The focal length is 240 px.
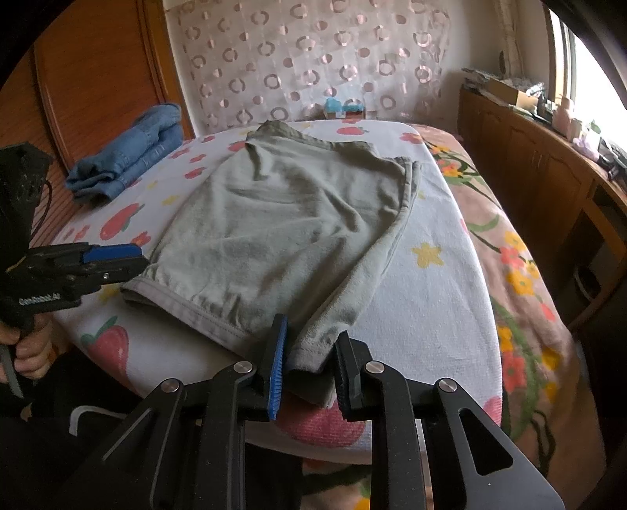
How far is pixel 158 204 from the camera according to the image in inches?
10.99

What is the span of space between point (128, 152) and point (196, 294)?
39.5 cm

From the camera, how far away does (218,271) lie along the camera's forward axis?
0.161m

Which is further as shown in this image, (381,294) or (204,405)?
(381,294)

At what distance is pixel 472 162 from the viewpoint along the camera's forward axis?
0.840m

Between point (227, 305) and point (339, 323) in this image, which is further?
point (227, 305)

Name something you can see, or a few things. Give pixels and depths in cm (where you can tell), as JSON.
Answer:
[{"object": "floral blanket", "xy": [509, 251], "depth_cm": 45.6}, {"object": "small box", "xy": [344, 107], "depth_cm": 166.1}, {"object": "wooden sideboard", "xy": [540, 164]}, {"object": "white sheet", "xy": [438, 298], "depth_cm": 13.2}]

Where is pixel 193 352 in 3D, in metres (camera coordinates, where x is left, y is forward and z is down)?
(0.069, 0.130, 0.055)

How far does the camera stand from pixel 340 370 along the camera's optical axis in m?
0.077

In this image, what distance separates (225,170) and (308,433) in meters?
0.264

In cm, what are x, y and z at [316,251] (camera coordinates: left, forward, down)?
(-0.7, 15.9, -0.7)

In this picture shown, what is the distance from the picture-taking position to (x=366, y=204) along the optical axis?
0.197 meters

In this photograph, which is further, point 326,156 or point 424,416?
point 326,156

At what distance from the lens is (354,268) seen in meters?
0.135

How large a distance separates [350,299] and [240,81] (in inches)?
89.67

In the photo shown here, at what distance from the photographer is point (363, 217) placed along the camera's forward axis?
18.6cm

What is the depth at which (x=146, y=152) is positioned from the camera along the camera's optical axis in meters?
0.386

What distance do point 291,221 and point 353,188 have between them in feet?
0.248
